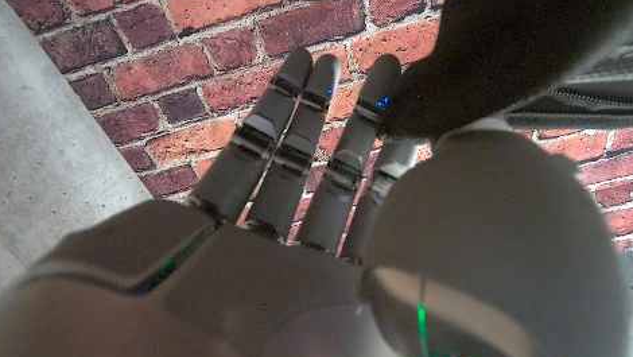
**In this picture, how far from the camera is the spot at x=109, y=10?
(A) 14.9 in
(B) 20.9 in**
(B)

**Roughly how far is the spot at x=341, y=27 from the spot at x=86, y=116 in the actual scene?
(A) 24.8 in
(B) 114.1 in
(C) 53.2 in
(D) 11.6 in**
(A)

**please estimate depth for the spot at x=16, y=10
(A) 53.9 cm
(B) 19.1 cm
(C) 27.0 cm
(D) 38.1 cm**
(A)

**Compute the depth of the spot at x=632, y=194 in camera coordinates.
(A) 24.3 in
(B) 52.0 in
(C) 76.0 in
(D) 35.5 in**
(A)

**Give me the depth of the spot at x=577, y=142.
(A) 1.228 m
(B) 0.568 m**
(B)

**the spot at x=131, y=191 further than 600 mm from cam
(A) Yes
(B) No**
(A)

